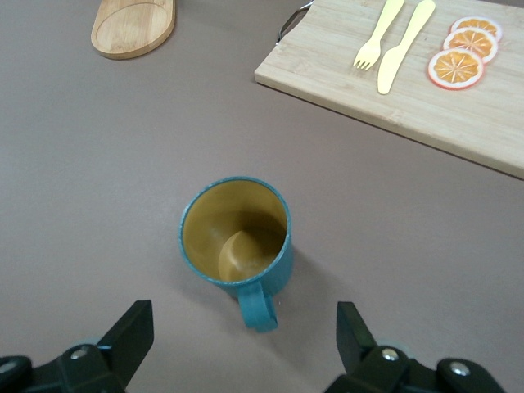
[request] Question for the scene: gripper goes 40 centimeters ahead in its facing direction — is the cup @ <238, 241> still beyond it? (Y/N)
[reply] N
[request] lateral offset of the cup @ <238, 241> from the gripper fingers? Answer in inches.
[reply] left by 0.6 inches
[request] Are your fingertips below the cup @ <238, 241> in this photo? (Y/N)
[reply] Y
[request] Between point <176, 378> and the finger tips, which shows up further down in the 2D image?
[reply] point <176, 378>
